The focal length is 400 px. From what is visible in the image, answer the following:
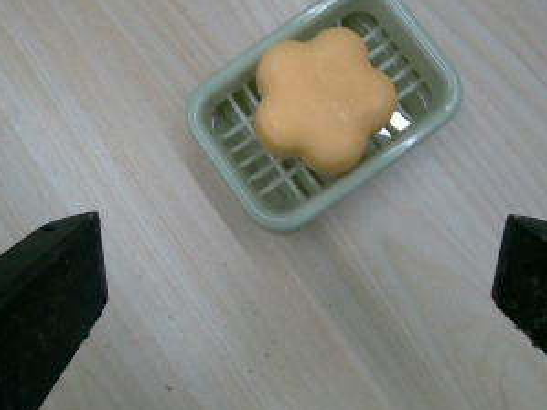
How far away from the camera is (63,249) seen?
0.07m

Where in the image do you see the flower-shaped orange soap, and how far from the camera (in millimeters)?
[324, 97], 169 millimeters

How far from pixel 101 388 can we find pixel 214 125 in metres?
0.15

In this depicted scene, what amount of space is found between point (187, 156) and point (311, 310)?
4.28 inches

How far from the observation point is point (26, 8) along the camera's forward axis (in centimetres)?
22.9

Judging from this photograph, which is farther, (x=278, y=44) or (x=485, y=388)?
(x=485, y=388)

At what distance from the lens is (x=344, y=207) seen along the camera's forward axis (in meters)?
0.22

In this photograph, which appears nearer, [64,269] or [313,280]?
[64,269]

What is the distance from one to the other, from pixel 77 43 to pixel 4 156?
0.256 feet

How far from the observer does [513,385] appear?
8.37 inches

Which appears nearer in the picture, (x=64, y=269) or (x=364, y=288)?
(x=64, y=269)

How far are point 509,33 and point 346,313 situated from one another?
0.596 feet

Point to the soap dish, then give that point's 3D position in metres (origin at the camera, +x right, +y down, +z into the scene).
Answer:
[214, 97], at (-0.029, -0.053, 0.195)

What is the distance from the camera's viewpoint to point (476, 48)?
0.739 ft

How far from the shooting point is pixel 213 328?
0.21m

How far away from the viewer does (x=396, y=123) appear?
213 mm

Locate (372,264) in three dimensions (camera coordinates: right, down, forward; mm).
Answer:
(53, 32, 217)

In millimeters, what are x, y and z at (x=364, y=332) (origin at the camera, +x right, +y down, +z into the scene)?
(49, 68, 215)

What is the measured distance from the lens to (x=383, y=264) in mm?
217
